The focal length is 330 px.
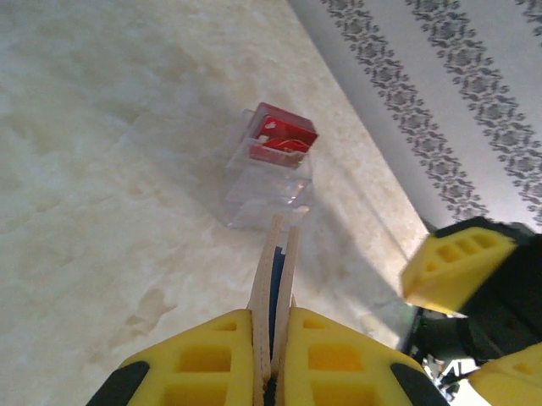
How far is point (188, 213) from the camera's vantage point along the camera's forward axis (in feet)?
1.123

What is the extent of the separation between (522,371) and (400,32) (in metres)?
0.697

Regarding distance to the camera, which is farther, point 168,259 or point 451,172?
point 451,172

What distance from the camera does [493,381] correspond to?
0.421ft

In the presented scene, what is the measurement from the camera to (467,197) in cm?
71.5

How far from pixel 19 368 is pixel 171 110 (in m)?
0.275

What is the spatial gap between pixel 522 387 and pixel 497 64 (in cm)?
65.9

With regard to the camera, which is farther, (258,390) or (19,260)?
(19,260)

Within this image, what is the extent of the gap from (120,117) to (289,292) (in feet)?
1.010

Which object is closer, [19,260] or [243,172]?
[19,260]

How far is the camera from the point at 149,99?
1.195ft

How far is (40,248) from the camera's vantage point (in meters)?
0.246

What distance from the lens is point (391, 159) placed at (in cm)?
75.6

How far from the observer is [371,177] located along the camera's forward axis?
25.33 inches

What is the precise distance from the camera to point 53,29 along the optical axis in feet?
1.049

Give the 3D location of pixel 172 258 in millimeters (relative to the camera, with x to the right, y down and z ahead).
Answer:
(-87, 49, 312)

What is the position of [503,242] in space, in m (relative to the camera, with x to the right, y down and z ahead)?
(0.126, 0.019, 0.174)
